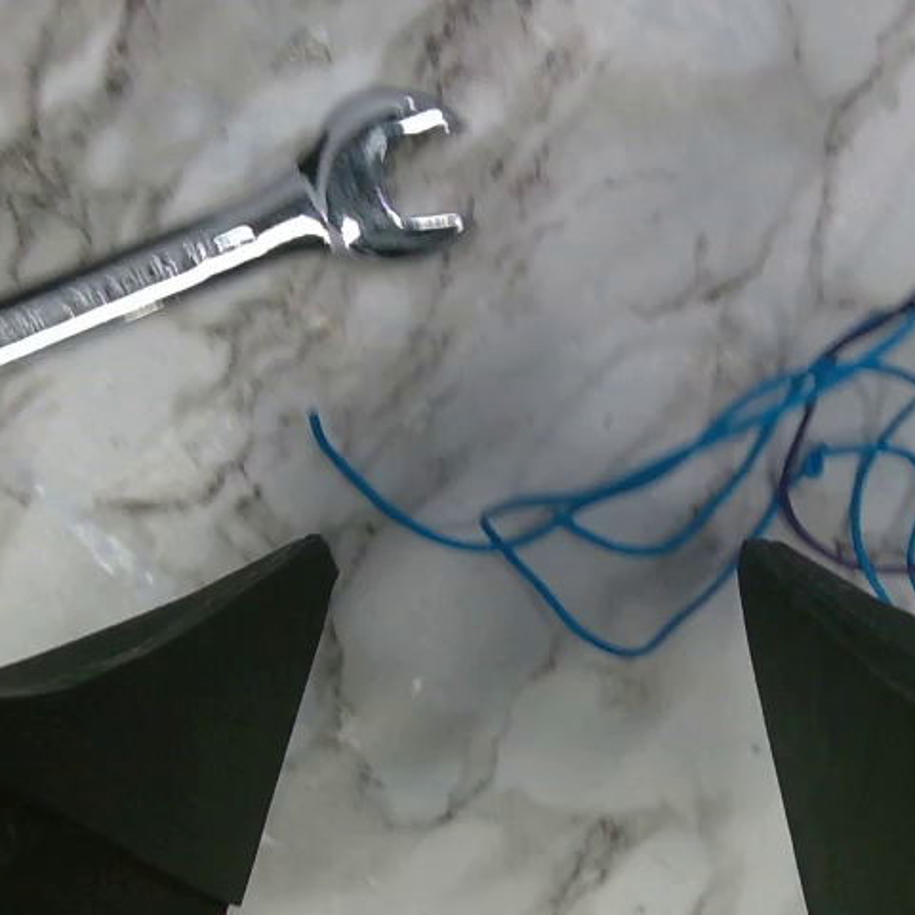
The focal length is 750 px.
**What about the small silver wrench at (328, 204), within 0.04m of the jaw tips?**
No.

